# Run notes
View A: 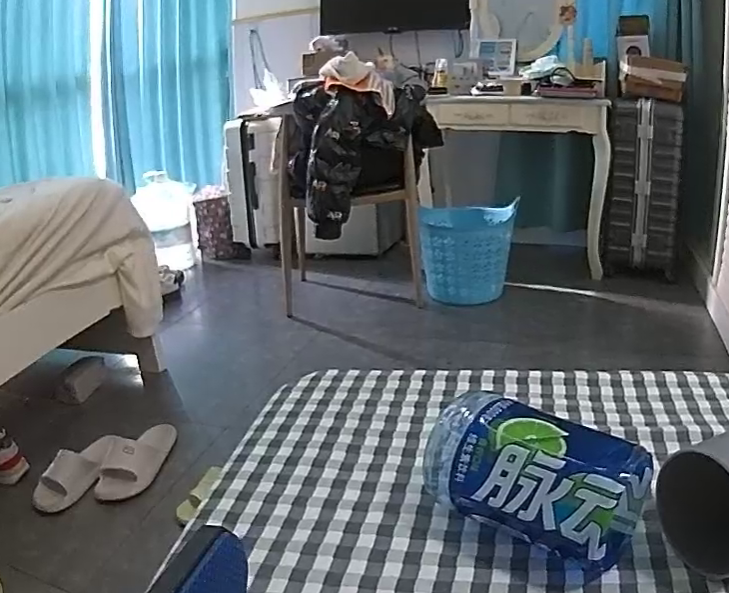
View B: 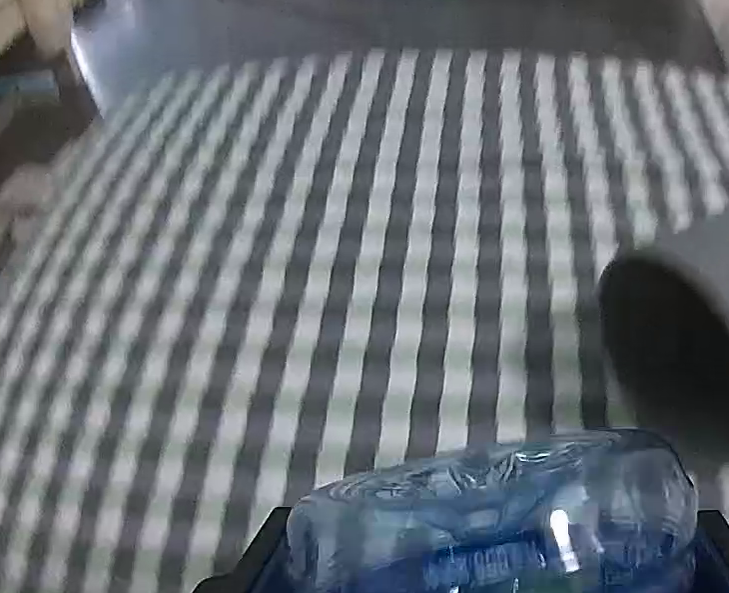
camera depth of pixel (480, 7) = 1.51 meters.
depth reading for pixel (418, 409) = 0.20 meters.
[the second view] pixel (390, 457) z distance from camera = 0.19 meters.
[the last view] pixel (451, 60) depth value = 0.34 meters.
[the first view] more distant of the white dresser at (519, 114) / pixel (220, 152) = Pixel (220, 152).
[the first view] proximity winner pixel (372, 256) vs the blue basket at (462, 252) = The blue basket at (462, 252).
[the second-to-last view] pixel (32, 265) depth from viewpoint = 1.32 meters.
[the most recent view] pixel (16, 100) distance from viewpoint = 1.49 meters.
